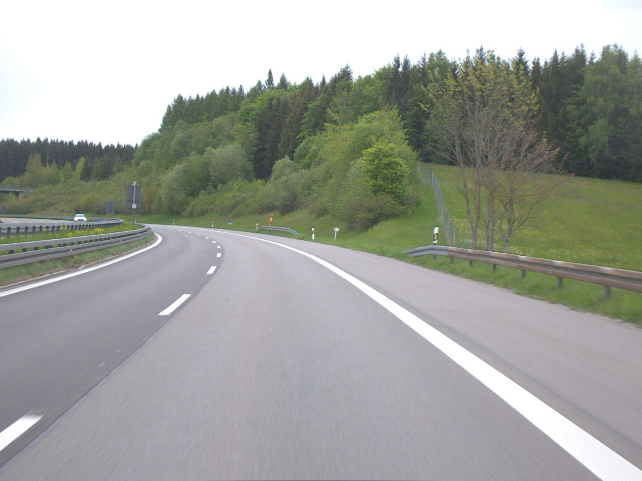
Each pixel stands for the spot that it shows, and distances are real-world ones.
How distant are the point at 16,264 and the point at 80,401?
22272 mm

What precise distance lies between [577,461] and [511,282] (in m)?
24.0

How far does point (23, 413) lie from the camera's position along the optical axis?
10967mm

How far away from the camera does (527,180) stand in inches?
2340

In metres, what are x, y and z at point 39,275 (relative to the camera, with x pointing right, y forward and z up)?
(-7.09, 34.67, -0.88)

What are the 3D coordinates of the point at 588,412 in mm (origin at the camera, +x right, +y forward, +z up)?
(2125, 10938, -1361)

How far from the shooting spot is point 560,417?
10730 mm

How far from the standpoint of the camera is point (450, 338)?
17839 millimetres

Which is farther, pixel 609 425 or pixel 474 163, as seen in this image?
pixel 474 163

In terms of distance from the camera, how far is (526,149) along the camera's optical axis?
59.0 meters

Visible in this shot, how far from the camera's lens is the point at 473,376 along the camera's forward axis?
44.5ft

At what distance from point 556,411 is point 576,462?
92.4 inches

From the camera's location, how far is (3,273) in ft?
102

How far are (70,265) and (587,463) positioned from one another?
32.7 m

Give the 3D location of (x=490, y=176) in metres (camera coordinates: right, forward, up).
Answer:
(7.73, 62.58, 2.88)

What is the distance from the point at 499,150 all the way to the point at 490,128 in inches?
51.8

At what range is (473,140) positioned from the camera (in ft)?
205

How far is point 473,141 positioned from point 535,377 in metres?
48.9

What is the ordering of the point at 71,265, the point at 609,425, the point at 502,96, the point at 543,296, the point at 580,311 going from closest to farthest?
the point at 609,425 → the point at 580,311 → the point at 543,296 → the point at 71,265 → the point at 502,96

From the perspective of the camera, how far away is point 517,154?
61781 millimetres

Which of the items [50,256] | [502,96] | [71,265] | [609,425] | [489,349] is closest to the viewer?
[609,425]

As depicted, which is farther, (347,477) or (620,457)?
(620,457)

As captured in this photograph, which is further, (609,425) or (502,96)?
(502,96)
